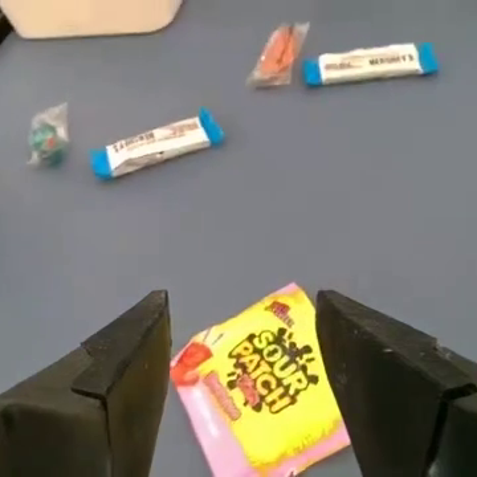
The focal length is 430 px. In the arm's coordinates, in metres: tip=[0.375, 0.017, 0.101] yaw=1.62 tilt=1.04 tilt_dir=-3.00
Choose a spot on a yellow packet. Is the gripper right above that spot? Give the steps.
Yellow packet: at (261, 386)
Where the gripper would land: (264, 430)
Offset right in the picture ≈ 0.001 m
Offset up in the picture ≈ 0.018 m
Picture right, in the arm's axes = (cos(yaw), sin(yaw)) = (cos(1.62), sin(1.62)) = (-0.049, 0.999)
Picture up, in the arm's axes = (-sin(yaw), cos(yaw)) = (-0.999, -0.049)
Move = offset right · picture right + offset up · picture up = 0.001 · (-0.049, 0.999) + 0.018 · (-0.999, -0.049) = (-0.018, 0.000) m
Target = tip + move = (0.375, 0.017) + (-0.018, 0.000) = (0.357, 0.017) m
Length of the move = √((-0.018)² + 0.000²) = 0.018 m
Lined up (within 0.02 m)? 0.018 < 0.02, so yes
